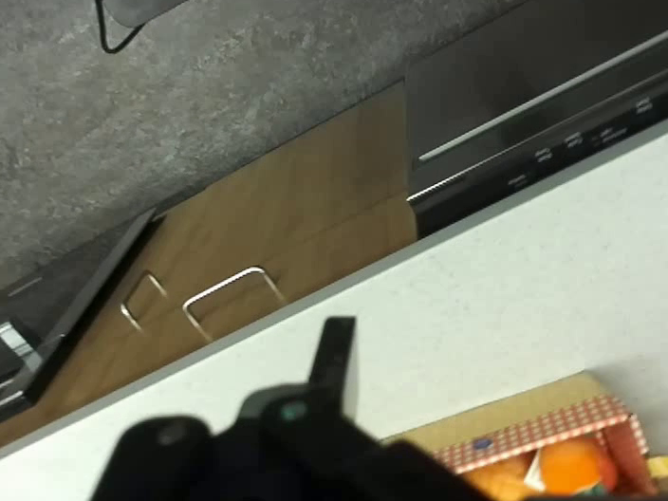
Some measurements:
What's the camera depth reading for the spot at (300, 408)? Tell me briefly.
The estimated depth of the spot at (300, 408) from the camera is 117 millimeters.
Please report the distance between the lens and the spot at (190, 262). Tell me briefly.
The estimated depth of the spot at (190, 262) from the camera is 1070 millimeters.
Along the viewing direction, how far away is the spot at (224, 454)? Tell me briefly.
The camera is separated from the spot at (224, 454) by 114 millimeters.
